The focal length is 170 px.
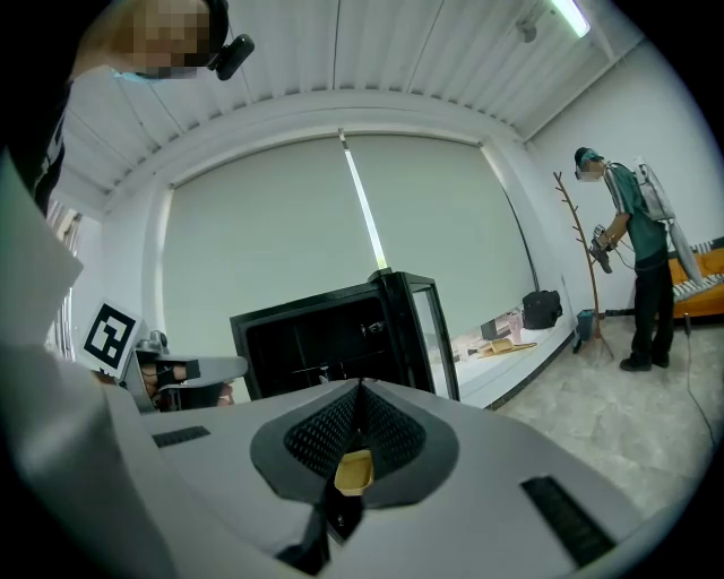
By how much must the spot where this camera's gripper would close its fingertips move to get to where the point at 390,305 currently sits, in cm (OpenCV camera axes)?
(6.2, -2.6, 22.1)

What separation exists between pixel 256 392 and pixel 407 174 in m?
1.68

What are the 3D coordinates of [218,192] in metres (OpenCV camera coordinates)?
(-1.176, -0.814, 1.035)

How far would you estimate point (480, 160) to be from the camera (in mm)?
1474

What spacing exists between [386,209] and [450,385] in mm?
1167

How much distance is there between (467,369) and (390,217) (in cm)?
122.5

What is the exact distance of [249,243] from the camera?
3.396 ft

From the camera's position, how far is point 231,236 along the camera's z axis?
1021 millimetres

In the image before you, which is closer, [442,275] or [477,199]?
[442,275]

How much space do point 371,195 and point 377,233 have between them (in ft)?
1.07

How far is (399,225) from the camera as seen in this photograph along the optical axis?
1190mm

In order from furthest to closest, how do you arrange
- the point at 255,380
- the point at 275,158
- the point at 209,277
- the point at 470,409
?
1. the point at 275,158
2. the point at 209,277
3. the point at 255,380
4. the point at 470,409

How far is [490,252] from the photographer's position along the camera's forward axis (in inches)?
51.39

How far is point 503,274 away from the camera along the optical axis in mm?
1309

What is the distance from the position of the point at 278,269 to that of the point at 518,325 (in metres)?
1.86

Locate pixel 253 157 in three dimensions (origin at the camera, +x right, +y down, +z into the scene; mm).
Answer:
(-940, -1166, 1104)

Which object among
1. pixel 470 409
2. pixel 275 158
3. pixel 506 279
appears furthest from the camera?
pixel 506 279

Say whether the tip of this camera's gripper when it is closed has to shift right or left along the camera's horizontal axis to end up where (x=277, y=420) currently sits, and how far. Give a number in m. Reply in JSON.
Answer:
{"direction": "left", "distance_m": 0.030}

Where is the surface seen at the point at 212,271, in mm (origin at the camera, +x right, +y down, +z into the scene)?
(-1066, -141, 978)

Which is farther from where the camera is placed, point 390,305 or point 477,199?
point 477,199

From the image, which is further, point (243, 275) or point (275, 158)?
point (275, 158)

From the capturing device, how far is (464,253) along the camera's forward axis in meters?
1.25

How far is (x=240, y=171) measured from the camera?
1077 mm

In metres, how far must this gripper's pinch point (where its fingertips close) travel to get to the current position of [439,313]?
0.60

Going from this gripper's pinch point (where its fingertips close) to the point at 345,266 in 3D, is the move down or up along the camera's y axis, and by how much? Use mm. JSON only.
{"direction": "up", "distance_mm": 221}

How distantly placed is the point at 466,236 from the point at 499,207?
731mm

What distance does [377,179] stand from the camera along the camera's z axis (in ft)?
3.98
